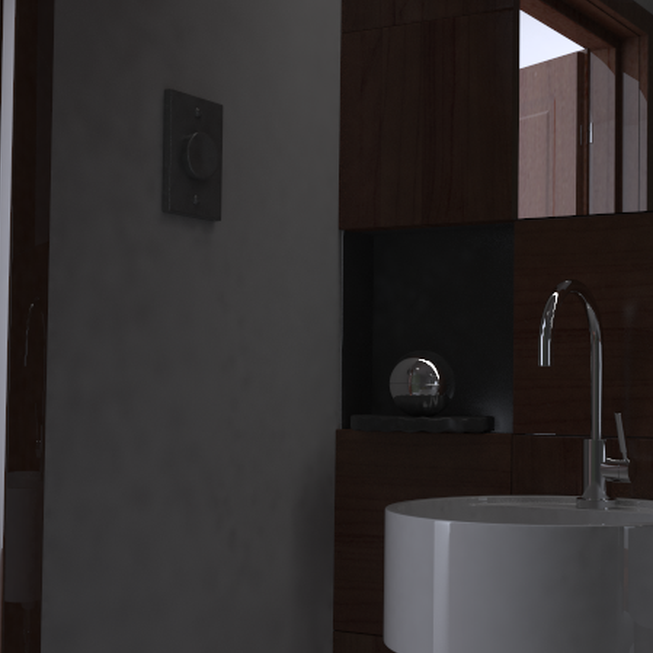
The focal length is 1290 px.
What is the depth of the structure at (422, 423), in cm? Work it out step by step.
Edges: (350, 423), (494, 424)
True size ≈ 22.1 cm
Apparent size = √((494 - 350)² + (424 - 423)²) = 144 px
Distance = focal length × true size / apparent size = 1290 × 22.1 / 144 = 198.0 cm
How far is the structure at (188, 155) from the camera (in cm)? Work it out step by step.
Edges: (194, 95), (191, 216)
True size ≈ 16.3 cm
Apparent size = √((194 - 191)² + (216 - 95)²) = 121 px
Distance = focal length × true size / apparent size = 1290 × 16.3 / 121 = 173.8 cm
